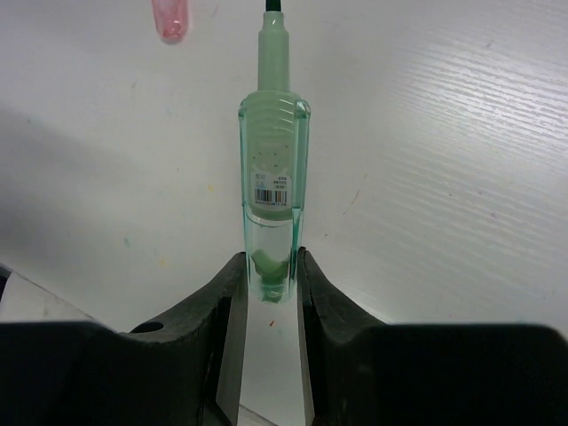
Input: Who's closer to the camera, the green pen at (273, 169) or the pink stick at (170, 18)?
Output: the green pen
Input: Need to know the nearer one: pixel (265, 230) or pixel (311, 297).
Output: pixel (311, 297)
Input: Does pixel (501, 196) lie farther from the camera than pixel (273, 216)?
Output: yes
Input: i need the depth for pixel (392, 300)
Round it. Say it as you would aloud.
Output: twenty-two centimetres
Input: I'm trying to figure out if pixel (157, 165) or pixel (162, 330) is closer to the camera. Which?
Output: pixel (162, 330)
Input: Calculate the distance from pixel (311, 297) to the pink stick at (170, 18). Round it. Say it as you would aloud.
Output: twenty-three centimetres
